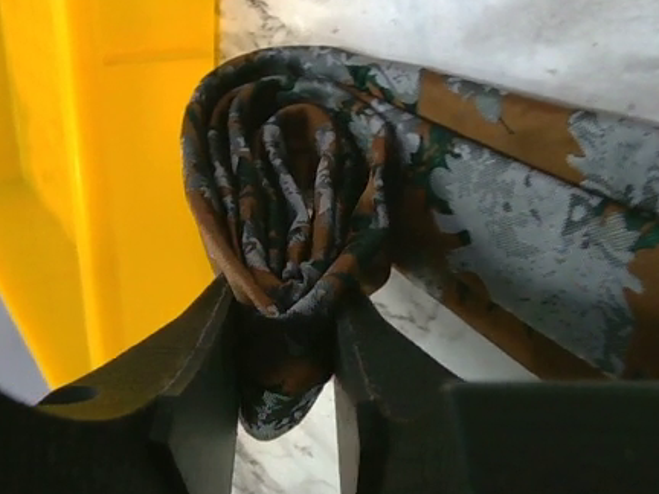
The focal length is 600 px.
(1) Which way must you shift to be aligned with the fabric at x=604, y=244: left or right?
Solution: Right
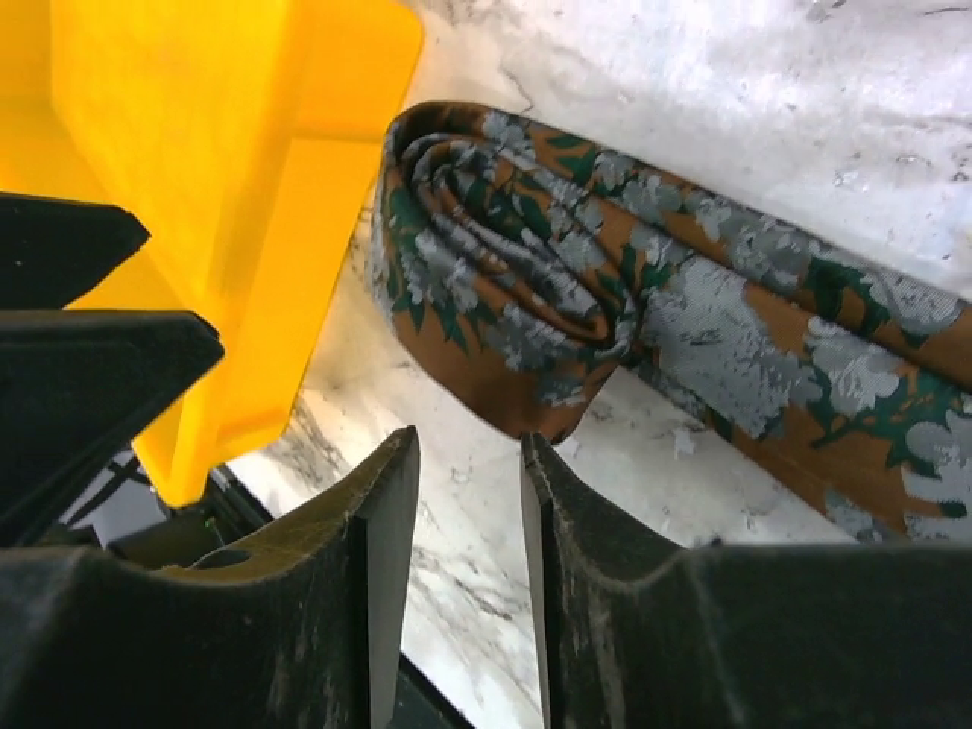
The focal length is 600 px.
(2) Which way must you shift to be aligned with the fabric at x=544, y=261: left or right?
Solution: Right
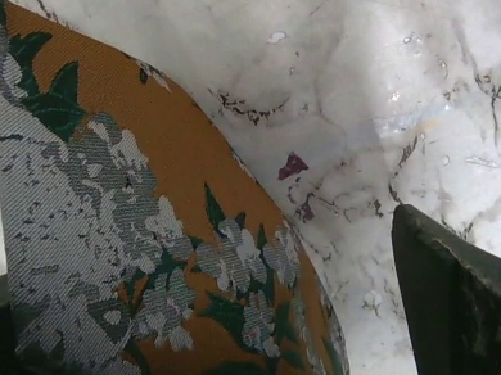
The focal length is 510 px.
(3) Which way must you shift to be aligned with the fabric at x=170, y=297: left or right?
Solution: Left
